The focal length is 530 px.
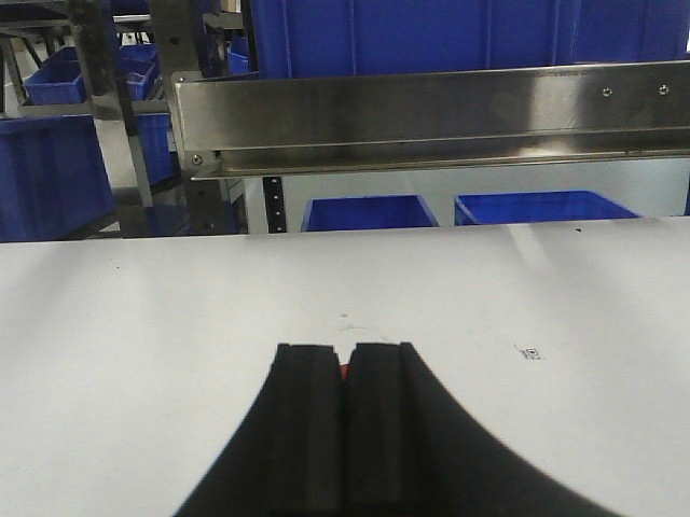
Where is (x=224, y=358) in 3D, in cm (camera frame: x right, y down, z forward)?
(-9.6, 9.6, 43.6)

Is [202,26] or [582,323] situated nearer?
[582,323]

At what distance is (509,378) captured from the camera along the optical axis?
1.334ft

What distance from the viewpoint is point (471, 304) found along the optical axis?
48.8 cm

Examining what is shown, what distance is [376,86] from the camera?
1.781 feet

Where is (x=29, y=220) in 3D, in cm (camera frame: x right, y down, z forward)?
(-41.9, -2.7, 72.2)

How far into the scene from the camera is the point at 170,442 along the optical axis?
365mm

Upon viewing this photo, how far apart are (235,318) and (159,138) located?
97.1cm

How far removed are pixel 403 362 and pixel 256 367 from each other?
338 millimetres

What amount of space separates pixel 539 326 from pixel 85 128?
0.75 meters

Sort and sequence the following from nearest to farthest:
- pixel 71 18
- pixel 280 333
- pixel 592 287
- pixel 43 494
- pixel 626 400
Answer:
pixel 43 494, pixel 626 400, pixel 280 333, pixel 592 287, pixel 71 18

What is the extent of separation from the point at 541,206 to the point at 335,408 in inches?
61.43

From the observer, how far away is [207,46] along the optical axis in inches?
26.80

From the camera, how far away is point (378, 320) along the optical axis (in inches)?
18.60

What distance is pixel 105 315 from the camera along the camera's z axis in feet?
1.63

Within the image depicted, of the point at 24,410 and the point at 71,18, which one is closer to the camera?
the point at 24,410

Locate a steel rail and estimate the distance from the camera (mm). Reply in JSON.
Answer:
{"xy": [431, 113], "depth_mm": 552}

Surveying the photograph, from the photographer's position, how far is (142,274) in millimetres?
561
